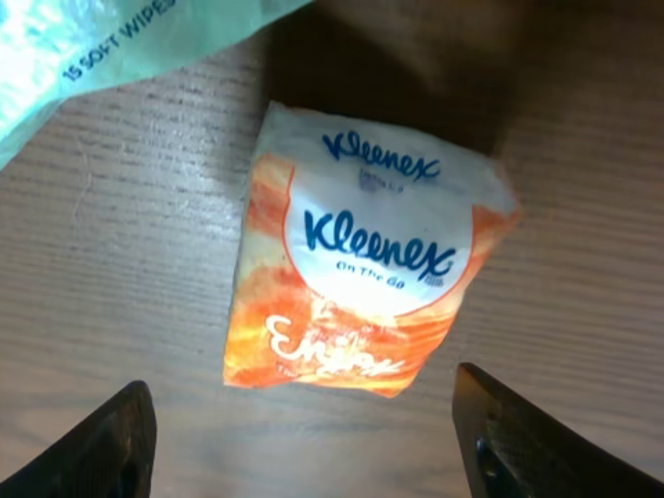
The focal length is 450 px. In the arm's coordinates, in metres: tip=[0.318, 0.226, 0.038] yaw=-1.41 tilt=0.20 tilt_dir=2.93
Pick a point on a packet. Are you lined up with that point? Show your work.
Packet: pixel (382, 213)
Going straight down, the gripper lands at: (294, 368)
Error right in the picture ≈ 0.015 m
Error up in the picture ≈ 0.040 m
Picture right, in the arm's axes = (cos(yaw), sin(yaw)) = (cos(-1.41), sin(-1.41)) = (0.160, -0.987)
Picture up, in the arm's axes = (-sin(yaw), cos(yaw)) = (0.987, 0.160)
Move = error right * picture right + error up * picture up = 0.015 * (0.160, -0.987) + 0.040 * (0.987, 0.160) = (0.042, -0.008) m
New position = tip + move = (0.318, 0.226) + (0.042, -0.008) = (0.360, 0.218) m
Distance to move = sqrt(0.042^2 + (-0.008)^2) = 0.043 m
Lined up (within 0.02 m)? 0.043 >= 0.02, so no
